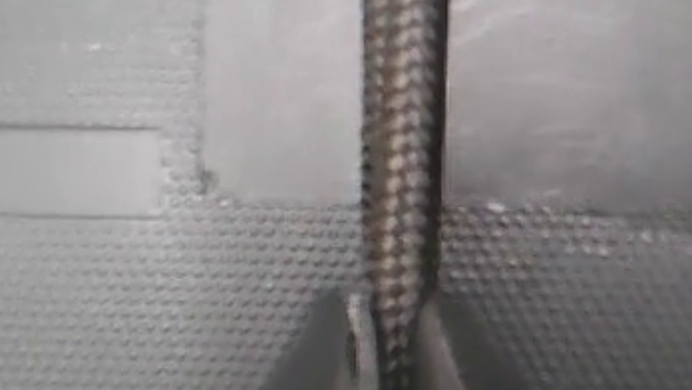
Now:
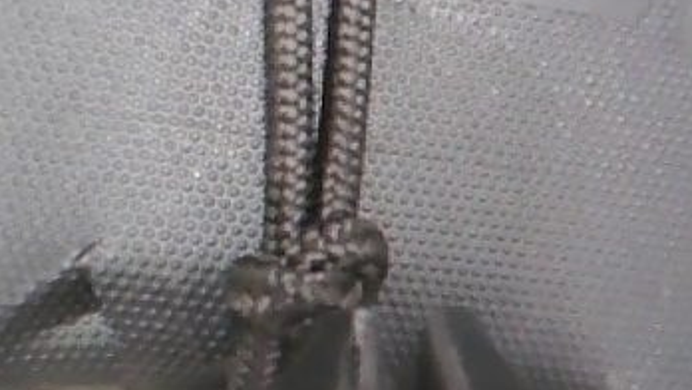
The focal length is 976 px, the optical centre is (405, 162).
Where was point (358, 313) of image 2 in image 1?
on the gripper
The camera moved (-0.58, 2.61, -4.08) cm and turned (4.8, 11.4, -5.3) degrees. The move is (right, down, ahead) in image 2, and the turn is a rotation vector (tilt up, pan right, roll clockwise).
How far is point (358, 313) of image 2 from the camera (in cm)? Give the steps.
Match in image 1: it moves with the camera, so can't triangulate
Depth by eye ≈ 11.6 cm
